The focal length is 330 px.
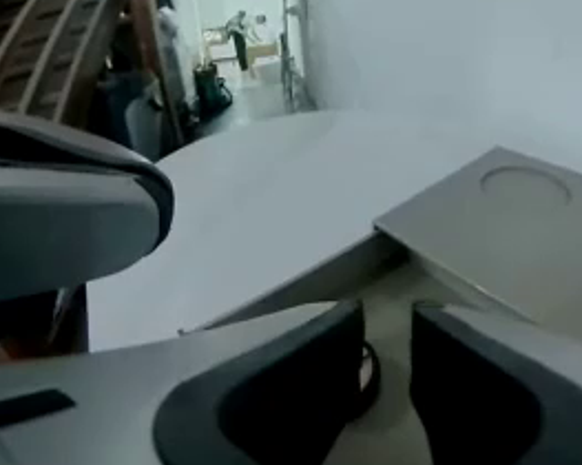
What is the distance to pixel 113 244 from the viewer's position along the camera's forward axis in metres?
0.09

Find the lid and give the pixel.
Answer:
(567, 246)

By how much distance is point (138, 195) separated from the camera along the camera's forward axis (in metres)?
0.09

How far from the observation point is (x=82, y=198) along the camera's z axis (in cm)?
7.9

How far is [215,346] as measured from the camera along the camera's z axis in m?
0.09

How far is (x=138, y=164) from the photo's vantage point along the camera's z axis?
3.73 inches

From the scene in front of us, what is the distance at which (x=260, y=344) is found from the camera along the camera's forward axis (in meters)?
0.09

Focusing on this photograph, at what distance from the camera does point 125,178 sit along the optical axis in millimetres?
90
